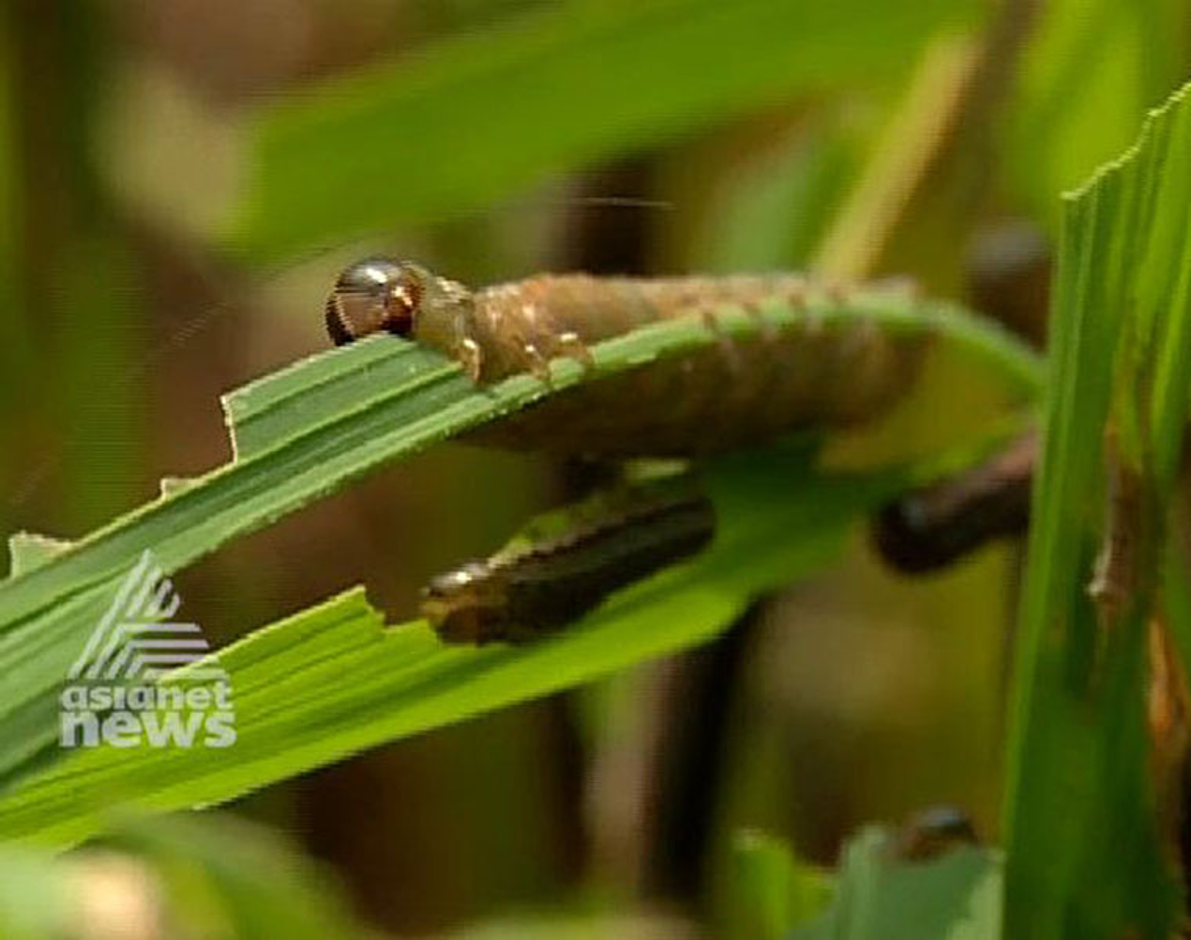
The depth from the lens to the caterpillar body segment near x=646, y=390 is 15.1 centimeters.
